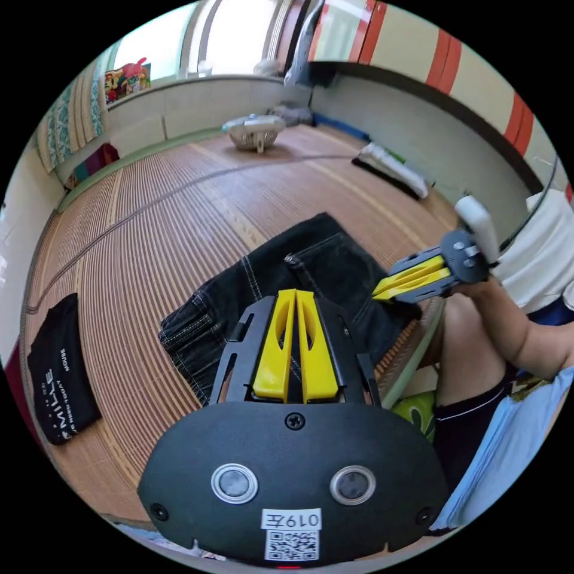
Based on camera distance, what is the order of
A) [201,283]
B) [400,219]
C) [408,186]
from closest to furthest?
[201,283] → [400,219] → [408,186]

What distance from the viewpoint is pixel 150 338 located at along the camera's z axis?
262 millimetres

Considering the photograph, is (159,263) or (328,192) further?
(328,192)

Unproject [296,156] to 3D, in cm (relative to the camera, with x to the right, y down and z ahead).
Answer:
(3.2, -74.0, 75.9)

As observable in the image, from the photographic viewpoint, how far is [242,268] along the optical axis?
0.288m

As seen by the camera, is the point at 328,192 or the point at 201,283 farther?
the point at 328,192

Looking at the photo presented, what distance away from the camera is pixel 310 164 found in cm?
71.3

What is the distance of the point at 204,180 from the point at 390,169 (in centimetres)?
100.1

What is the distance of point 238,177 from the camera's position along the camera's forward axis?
0.559 m

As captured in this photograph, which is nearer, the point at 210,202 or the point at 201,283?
the point at 201,283

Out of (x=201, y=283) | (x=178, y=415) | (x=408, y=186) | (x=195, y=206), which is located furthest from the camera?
(x=408, y=186)

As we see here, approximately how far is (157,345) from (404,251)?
72.3 cm

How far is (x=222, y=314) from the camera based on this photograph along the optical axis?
0.252 metres

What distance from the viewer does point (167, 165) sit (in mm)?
615

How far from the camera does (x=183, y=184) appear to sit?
1.693 feet

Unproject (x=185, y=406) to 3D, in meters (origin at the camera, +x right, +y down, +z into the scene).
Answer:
(-0.190, 0.210, 0.221)

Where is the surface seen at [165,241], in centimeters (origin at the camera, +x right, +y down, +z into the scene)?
(-34.5, -13.3, 37.3)

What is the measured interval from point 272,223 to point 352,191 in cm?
42.4

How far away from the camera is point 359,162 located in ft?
2.680

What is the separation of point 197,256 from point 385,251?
529mm

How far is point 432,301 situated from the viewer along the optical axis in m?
0.421

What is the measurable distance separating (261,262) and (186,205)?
1.295 ft

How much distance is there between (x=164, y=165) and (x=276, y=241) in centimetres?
97.0
